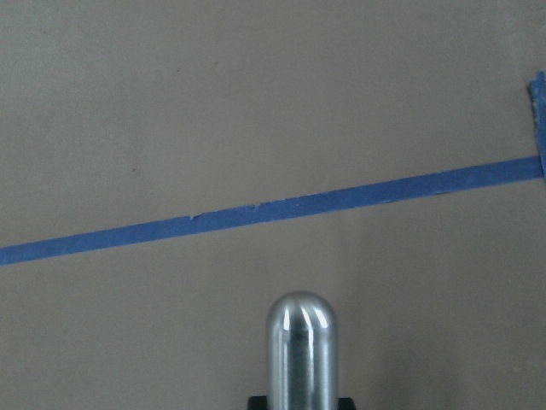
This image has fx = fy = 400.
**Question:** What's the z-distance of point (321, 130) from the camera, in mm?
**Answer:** About 193 mm.

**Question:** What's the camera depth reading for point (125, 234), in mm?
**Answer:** About 209 mm.

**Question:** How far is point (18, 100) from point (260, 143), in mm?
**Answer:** About 149 mm.

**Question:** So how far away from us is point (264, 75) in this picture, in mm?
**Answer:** About 201 mm.

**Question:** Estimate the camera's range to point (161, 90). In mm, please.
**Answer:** About 212 mm.

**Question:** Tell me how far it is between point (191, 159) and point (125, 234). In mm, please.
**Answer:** About 53 mm.

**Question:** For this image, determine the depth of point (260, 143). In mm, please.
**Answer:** About 199 mm.

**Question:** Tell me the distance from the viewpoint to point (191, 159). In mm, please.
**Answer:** About 205 mm.

